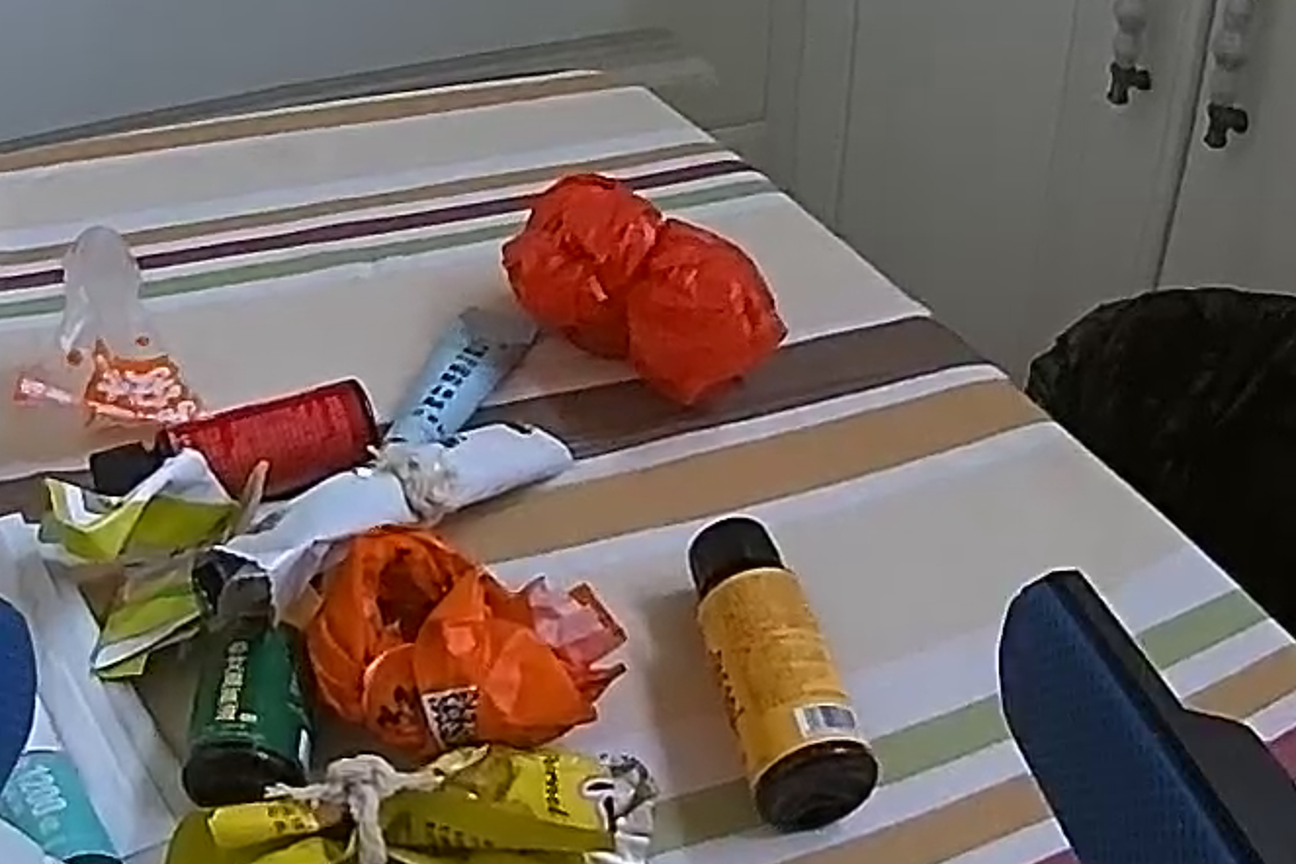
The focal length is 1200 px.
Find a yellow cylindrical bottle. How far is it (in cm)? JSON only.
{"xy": [806, 749], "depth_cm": 19.5}
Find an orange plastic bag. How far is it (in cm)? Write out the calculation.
Position in the image: (425, 651)
Edge pixels: (315, 610), (594, 708)
Apparent span = √((594 − 315)² + (708 − 610)²) = 296 px
Actual span ≈ 5.5 cm
Distance from the camera = focal length × actual span ÷ apparent span = 1200 × 5.5 ÷ 296 = 22.3 cm
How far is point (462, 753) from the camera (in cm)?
20.6
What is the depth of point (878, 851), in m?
0.197
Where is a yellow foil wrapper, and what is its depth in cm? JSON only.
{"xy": [491, 812], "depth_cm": 19.1}
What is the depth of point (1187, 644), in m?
0.231
